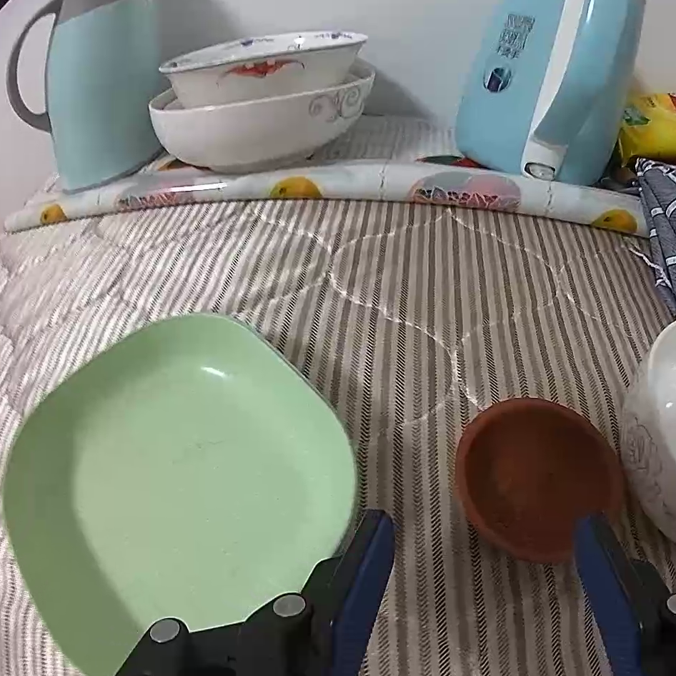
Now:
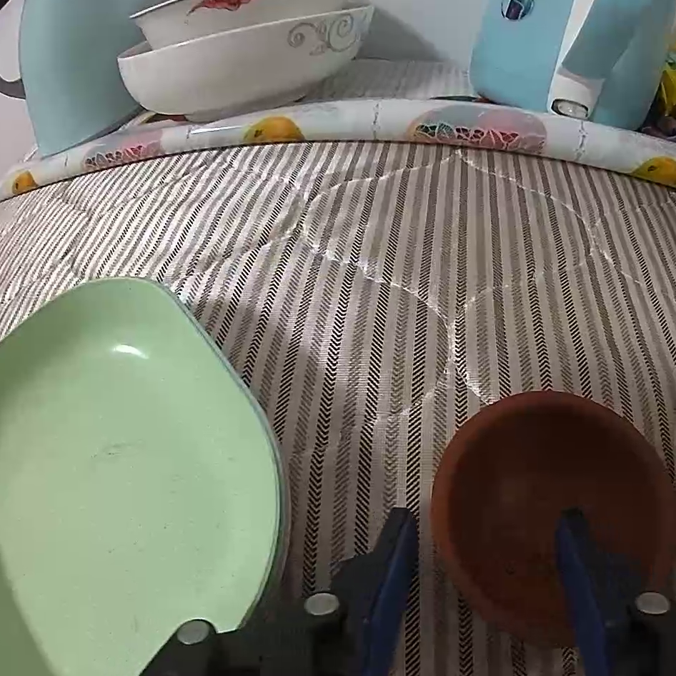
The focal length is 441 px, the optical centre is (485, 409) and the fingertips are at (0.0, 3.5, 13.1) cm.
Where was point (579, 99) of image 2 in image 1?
[547, 162]
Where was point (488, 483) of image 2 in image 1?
[488, 462]
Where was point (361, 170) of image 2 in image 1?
[372, 227]
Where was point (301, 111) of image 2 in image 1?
[319, 172]
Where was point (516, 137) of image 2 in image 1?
[496, 199]
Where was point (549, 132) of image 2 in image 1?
[523, 193]
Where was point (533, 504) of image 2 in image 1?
[519, 478]
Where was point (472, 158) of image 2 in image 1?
[460, 216]
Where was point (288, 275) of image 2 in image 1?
[325, 315]
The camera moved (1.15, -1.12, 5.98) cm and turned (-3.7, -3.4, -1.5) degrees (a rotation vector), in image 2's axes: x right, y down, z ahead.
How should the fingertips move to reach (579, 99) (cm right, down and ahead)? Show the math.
Same point in image 1: (547, 162)
Lens distortion: too large to triangulate
Depth by eye ≈ 23.3 cm
Right of the camera ≈ 6.2 cm
Down from the camera ≈ -20.5 cm
Offset = (right, down, depth) − fingertips = (6.2, -20.5, 23.3) − (0.0, 3.5, 13.1) = (6.2, -24.0, 10.2) cm
If I closed now, would that point be between the fingertips? no
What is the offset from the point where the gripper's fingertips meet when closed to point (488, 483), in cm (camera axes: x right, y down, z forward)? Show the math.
Same point in image 1: (488, 462)
Lens distortion: small
Without the rotation = (488, 462) rotated by (3.7, 3.4, 1.5) degrees = (513, 434)
Parallax in y = 434 − 483 = -49 px
Pixels from centre = 434 − 409 = 25 px
Depth = (focal length × move down − pixels from centre × move ahead) / parallax = (441 × (-1.12) − 25 × 5.98) / (-49) = (-493.92 − 149.5) / (-49) = -643.42 / (-49) = 13.1 cm
Right of the camera = (x − centre x) × depth / focal length = (488 − 485) × 13.1 / 441 = 0.1 cm
Down from the camera = (y − centre y) × depth / focal length = (483 − 409) × 13.1 / 441 = 2.2 cm
Offset = (right, down, depth) − fingertips = (0.1, 2.2, 13.1) − (0.0, 3.5, 13.1) = (0.1, -1.3, 0.0) cm
If I closed now, would that point be between the fingertips? maybe
